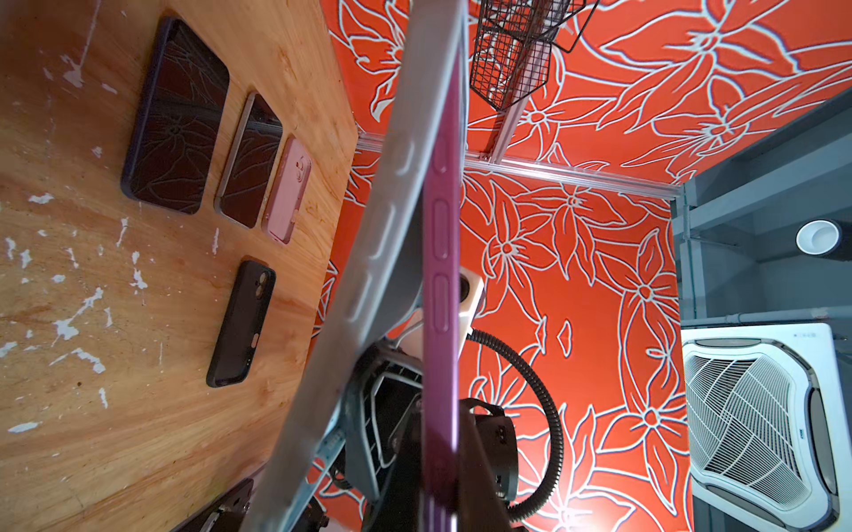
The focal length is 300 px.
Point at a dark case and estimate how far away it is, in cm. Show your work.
Position in the image: (178, 115)
Edges: (157, 205), (197, 36)
Size in pixels = √((197 − 157)² + (205 − 36)²) = 174 px
Real size ≈ 14.8 cm
Depth = focal length × real size ÷ size in pixels = 300 × 14.8 ÷ 174 = 25.5 cm
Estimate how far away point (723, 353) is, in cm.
177.1
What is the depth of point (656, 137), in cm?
70.5
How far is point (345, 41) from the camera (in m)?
0.604
